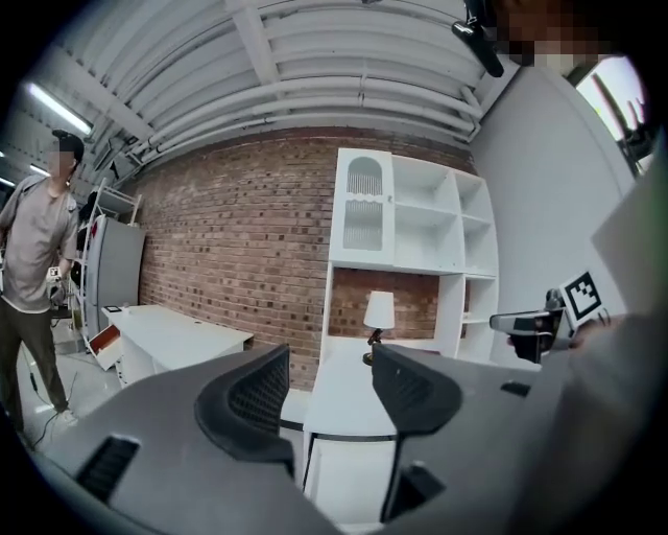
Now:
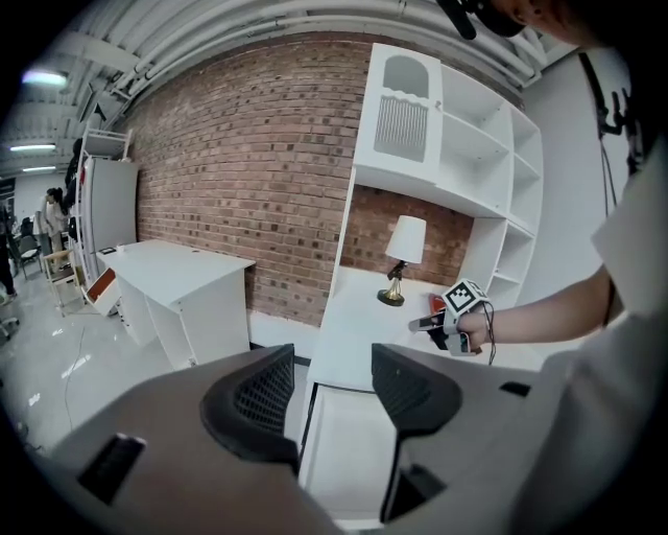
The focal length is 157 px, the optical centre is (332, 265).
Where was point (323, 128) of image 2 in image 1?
[306, 220]
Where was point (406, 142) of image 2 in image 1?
[367, 236]
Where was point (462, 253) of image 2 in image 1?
[435, 307]
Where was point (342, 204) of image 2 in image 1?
[325, 284]
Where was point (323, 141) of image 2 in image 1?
[307, 232]
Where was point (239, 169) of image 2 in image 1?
[239, 254]
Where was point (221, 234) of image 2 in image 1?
[222, 309]
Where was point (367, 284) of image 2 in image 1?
[353, 350]
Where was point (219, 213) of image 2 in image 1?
[221, 290]
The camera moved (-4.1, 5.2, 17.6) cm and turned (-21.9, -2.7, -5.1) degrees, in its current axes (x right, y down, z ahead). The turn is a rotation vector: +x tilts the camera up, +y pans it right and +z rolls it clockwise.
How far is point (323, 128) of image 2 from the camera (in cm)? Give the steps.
In image 1: (306, 220)
Lens distortion: too large to triangulate
Depth by eye ≈ 71.0 cm
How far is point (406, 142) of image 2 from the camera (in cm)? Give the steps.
In image 1: (367, 236)
Lens distortion: too large to triangulate
Depth by eye ≈ 43.4 cm
